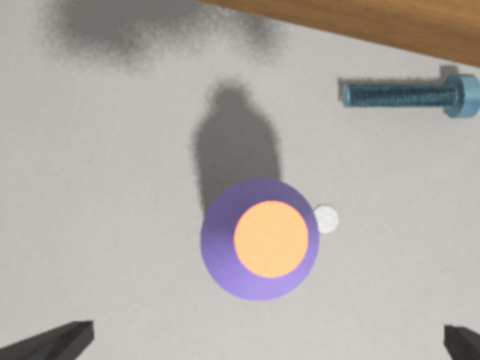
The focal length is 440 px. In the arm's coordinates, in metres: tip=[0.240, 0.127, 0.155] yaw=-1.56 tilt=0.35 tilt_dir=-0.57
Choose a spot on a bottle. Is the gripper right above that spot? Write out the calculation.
Bottle: pixel (260, 239)
Where the gripper would land: (243, 281)
Error right in the picture ≈ 0.004 m
Error up in the picture ≈ 0.019 m
Picture right, in the arm's axes = (cos(yaw), sin(yaw)) = (cos(-1.56), sin(-1.56)) = (0.011, -1.000)
Picture up, in the arm's axes = (-sin(yaw), cos(yaw)) = (1.000, 0.011)
Move = error right * picture right + error up * picture up = 0.004 * (0.011, -1.000) + 0.019 * (1.000, 0.011) = (0.019, -0.004) m
Goal = tip + move = (0.240, 0.127) + (0.019, -0.004) = (0.259, 0.123) m
Length of the move = sqrt(0.019^2 + (-0.004)^2) = 0.019 m
Lined up (within 0.02 m)? 0.019 < 0.02, so yes
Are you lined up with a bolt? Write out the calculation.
Bolt: pixel (453, 95)
Where the gripper would land: (243, 281)
Error right in the picture ≈ 0.174 m
Error up in the picture ≈ 0.133 m
Picture right, in the arm's axes = (cos(yaw), sin(yaw)) = (cos(-1.56), sin(-1.56)) = (0.011, -1.000)
Picture up, in the arm's axes = (-sin(yaw), cos(yaw)) = (1.000, 0.011)
Move = error right * picture right + error up * picture up = 0.174 * (0.011, -1.000) + 0.133 * (1.000, 0.011) = (0.135, -0.173) m
Goal = tip + move = (0.240, 0.127) + (0.135, -0.173) = (0.375, -0.046) m
Length of the move = sqrt(0.135^2 + (-0.173)^2) = 0.219 m
Lined up (within 0.02 m)? 0.219 >= 0.02, so no
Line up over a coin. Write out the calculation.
Coin: pixel (326, 218)
Where the gripper would land: (243, 281)
Error right in the picture ≈ 0.070 m
Error up in the picture ≈ 0.033 m
Picture right, in the arm's axes = (cos(yaw), sin(yaw)) = (cos(-1.56), sin(-1.56)) = (0.011, -1.000)
Picture up, in the arm's axes = (-sin(yaw), cos(yaw)) = (1.000, 0.011)
Move = error right * picture right + error up * picture up = 0.070 * (0.011, -1.000) + 0.033 * (1.000, 0.011) = (0.034, -0.070) m
Goal = tip + move = (0.240, 0.127) + (0.034, -0.070) = (0.274, 0.057) m
Length of the move = sqrt(0.034^2 + (-0.070)^2) = 0.078 m
Lined up before the move (within 0.02 m)? 0.078 >= 0.02, so no
